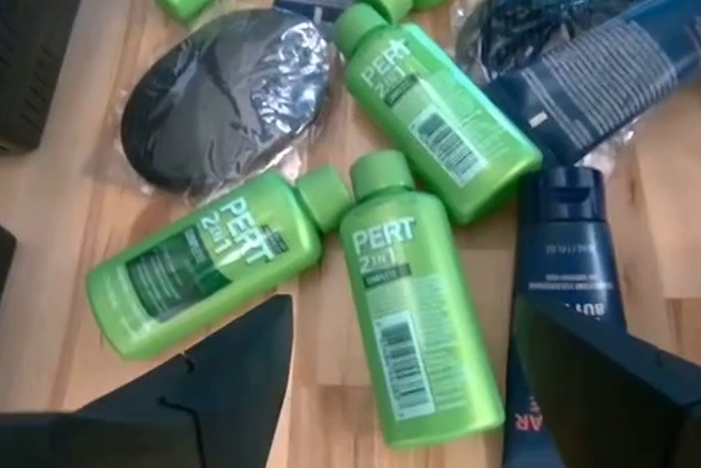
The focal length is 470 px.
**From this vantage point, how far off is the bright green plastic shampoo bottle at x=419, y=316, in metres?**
0.147 metres

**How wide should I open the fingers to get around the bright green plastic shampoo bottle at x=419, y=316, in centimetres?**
3.7 centimetres

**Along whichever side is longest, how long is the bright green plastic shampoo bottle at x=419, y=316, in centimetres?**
8.5 centimetres

